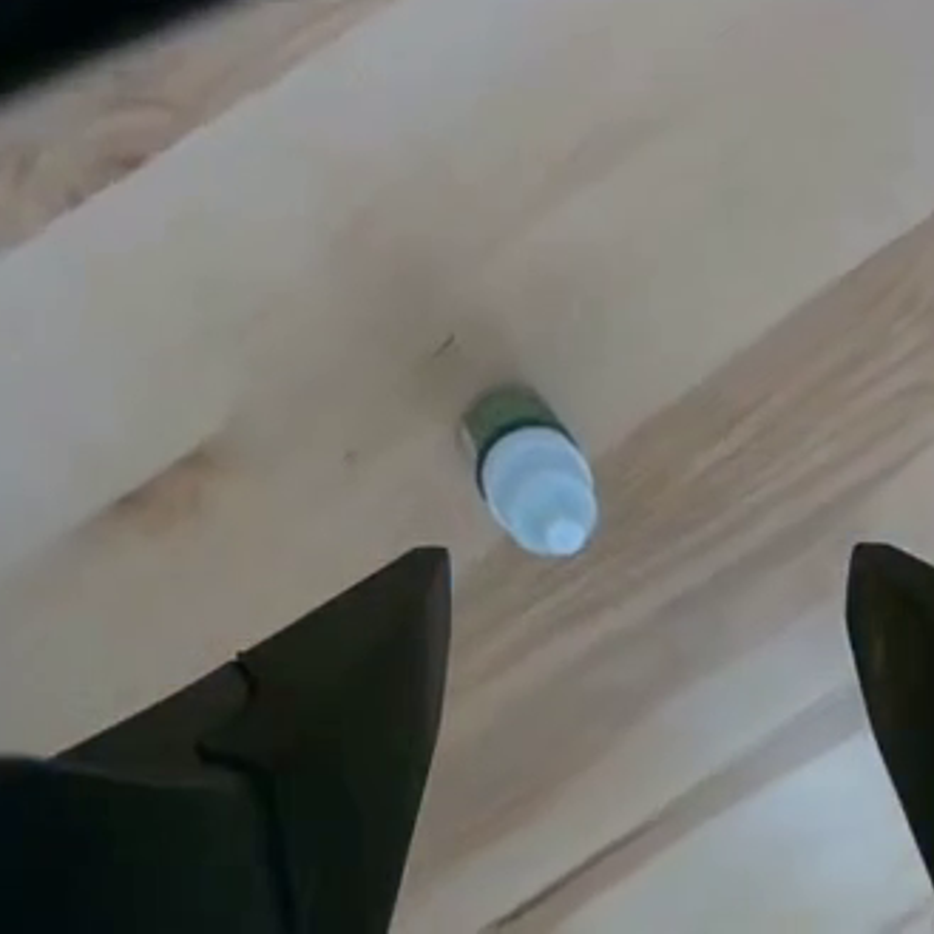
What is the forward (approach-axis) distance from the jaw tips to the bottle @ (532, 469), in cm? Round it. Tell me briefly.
Only counting the approach direction, the bottle @ (532, 469) is forward of the fingertip plane by 4cm.

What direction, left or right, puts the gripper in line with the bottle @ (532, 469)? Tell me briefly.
In the photo, the bottle @ (532, 469) is found to the left of the gripper.

